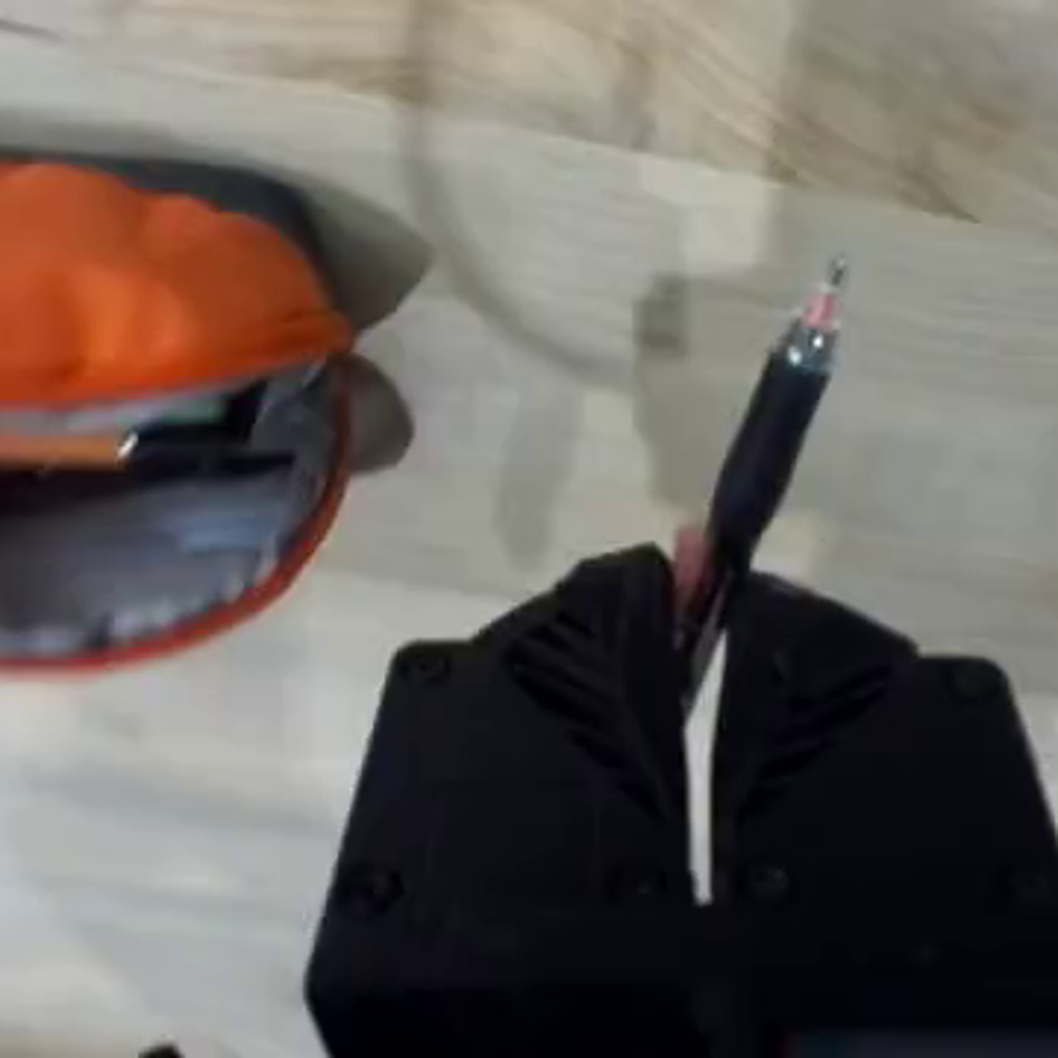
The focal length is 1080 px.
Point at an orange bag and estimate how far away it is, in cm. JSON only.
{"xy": [48, 333], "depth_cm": 19.6}
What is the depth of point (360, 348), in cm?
28.4
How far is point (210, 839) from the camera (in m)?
0.373
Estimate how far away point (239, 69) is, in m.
0.249
